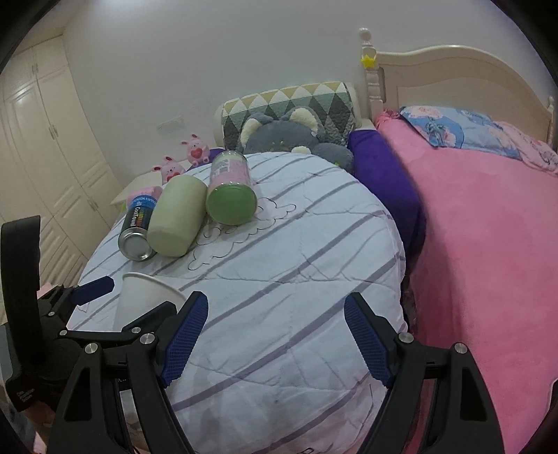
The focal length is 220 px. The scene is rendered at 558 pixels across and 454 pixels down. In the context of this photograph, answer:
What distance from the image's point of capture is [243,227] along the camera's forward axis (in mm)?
279

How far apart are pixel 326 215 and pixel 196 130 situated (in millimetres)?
1310

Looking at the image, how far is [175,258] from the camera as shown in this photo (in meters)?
0.27

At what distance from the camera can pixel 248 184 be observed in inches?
10.24

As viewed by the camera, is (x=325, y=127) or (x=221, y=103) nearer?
(x=325, y=127)

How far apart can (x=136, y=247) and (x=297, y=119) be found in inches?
31.68

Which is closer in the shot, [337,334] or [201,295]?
[201,295]

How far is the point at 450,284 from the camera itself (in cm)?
31.7

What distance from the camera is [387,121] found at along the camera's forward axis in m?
0.84

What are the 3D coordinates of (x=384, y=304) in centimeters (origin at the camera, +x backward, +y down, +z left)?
(-16.6, 5.7, -9.7)

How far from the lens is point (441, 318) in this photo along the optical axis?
331mm

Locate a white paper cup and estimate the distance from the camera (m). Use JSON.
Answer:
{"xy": [146, 297], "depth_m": 0.150}

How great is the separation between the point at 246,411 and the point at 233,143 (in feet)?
3.58

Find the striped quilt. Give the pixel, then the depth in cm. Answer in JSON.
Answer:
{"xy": [314, 279], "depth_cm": 19.5}

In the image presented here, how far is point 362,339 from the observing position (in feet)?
0.29

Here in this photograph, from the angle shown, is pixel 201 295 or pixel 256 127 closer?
pixel 201 295

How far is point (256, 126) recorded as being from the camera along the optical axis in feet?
2.83

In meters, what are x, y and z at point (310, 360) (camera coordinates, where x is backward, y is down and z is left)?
(-0.142, 0.091, -0.027)

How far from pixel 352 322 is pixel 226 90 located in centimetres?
129.8
